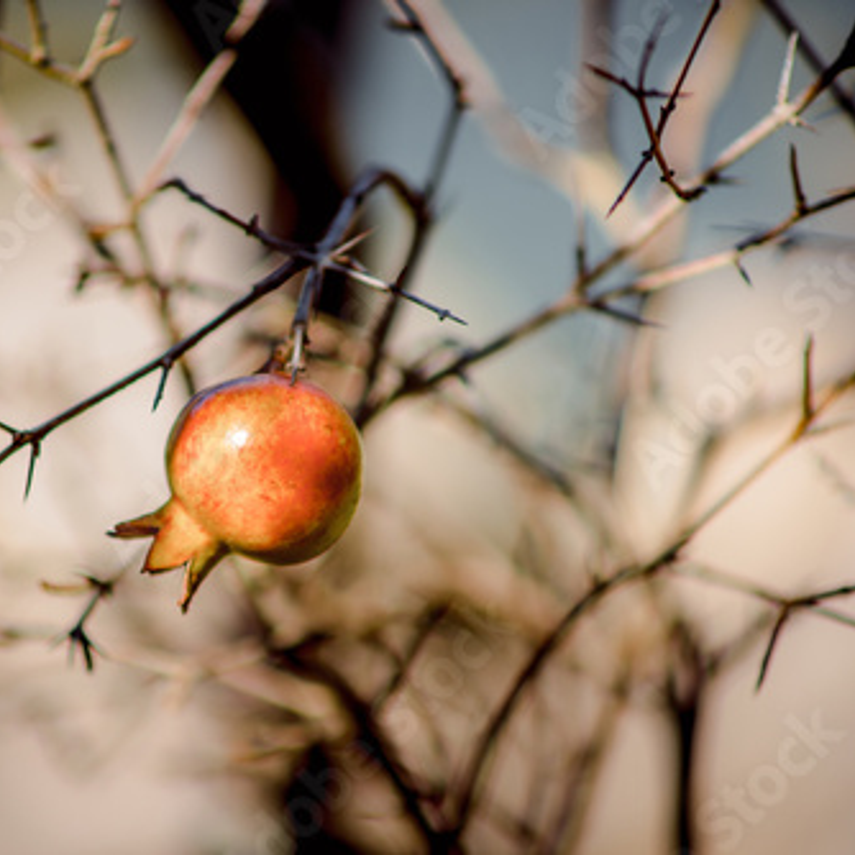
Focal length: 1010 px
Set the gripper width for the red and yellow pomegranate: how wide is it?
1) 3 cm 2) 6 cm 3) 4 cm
3
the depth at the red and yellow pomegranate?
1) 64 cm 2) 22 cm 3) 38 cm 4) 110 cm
2
